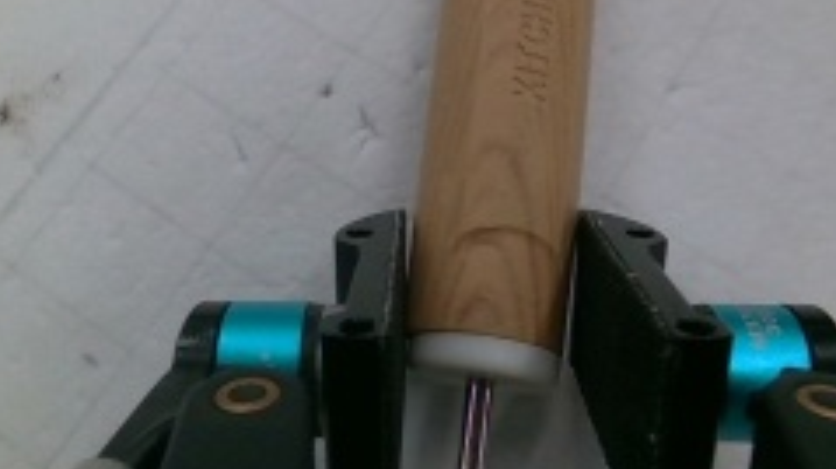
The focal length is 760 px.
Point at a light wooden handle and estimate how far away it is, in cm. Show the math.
Pixel: (508, 82)
Opposite edges: (432, 88), (585, 106)
Apparent size = sqrt((585 - 432)**2 + (106 - 88)**2) = 154 px
True size ~ 1.9 cm
Depth = focal length * true size / apparent size = 760 * 1.9 / 154 = 9.4 cm
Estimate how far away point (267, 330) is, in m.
0.08
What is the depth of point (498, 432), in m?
0.11
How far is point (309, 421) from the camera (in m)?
0.06
